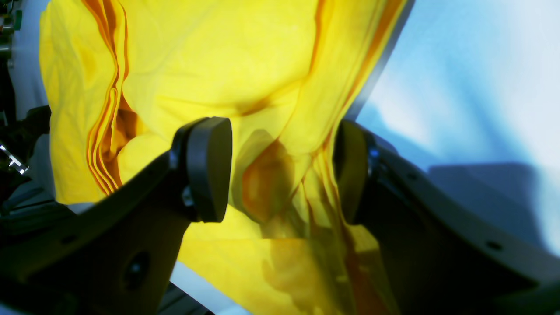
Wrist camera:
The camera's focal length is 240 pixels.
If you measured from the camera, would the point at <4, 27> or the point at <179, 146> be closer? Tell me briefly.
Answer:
Going with the point at <179, 146>.
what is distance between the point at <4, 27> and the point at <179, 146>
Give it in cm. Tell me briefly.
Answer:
It's about 60.3 cm.
